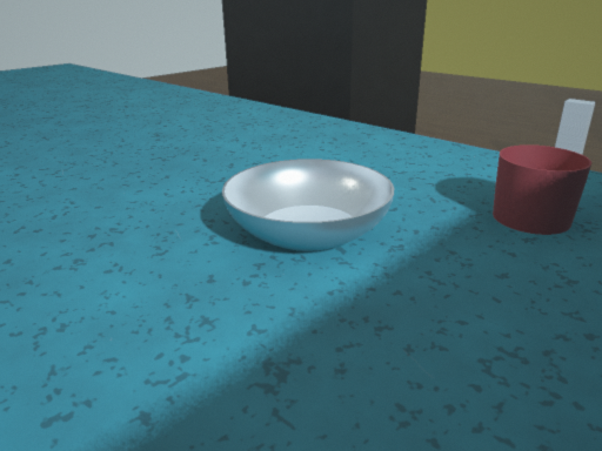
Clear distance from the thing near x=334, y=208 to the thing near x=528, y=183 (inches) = 3.9 in
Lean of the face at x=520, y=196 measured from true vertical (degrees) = 3 degrees
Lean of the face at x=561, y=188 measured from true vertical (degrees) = 3 degrees
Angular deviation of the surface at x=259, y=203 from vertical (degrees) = 48 degrees
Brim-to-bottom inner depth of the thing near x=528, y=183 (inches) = 2.2 in
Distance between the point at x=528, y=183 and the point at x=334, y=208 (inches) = 6.6 in
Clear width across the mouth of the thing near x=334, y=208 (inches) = 5.5 in
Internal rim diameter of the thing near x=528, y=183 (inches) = 2.8 in
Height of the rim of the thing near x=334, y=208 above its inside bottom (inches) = 1.5 in
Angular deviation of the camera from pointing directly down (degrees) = 64 degrees
